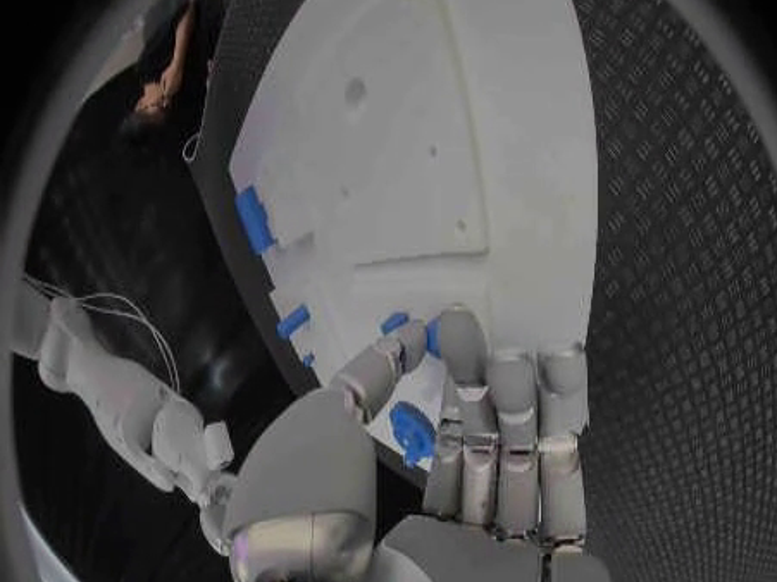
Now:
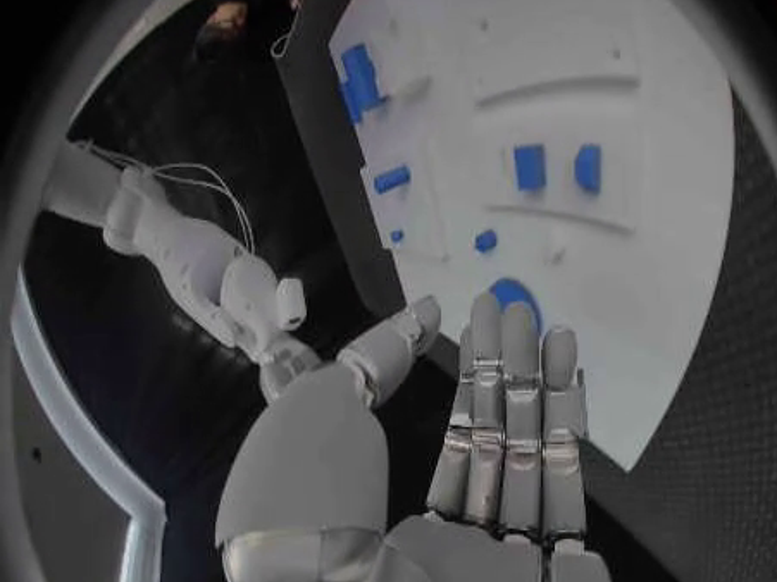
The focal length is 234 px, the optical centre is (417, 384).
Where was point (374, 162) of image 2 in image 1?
[280, 290]
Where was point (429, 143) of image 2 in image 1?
[321, 288]
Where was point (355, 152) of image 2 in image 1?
[264, 270]
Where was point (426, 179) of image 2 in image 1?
[323, 320]
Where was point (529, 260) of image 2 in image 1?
[417, 393]
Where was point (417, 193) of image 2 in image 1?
[318, 329]
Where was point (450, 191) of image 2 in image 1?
[344, 332]
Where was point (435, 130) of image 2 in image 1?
[323, 277]
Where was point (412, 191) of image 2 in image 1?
[314, 326]
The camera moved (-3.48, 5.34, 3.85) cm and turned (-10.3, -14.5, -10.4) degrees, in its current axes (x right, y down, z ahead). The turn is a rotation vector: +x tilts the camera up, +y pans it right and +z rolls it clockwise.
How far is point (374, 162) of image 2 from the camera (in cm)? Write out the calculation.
In image 1: (280, 290)
Lens distortion: too large to triangulate
Estimated depth ≈ 25.9 cm
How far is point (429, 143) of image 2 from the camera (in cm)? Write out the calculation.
In image 1: (321, 288)
Lens distortion: too large to triangulate
Estimated depth ≈ 17.5 cm
